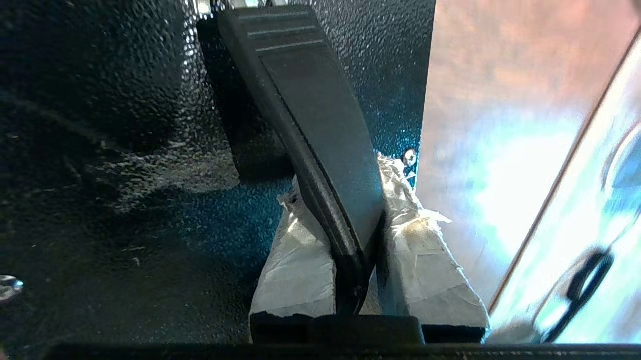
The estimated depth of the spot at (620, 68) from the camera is 56.9 centimetres.
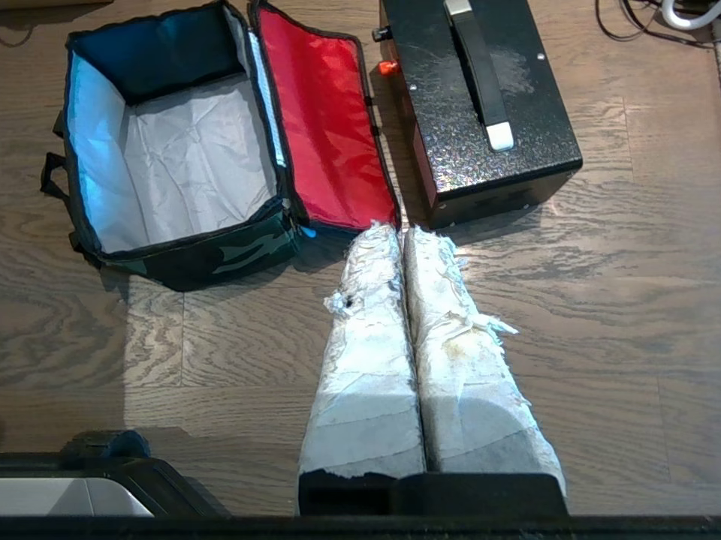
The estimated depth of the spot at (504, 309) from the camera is 61.6 centimetres.
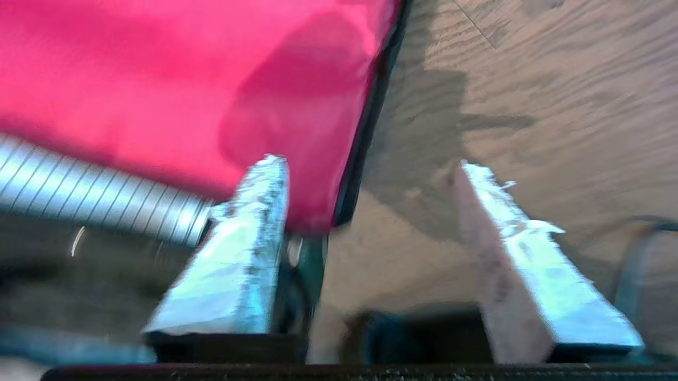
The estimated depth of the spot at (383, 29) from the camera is 21.9 centimetres.
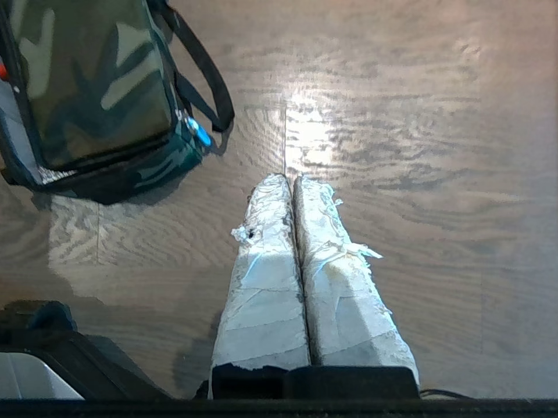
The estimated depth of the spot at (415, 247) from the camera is 58.8 centimetres.
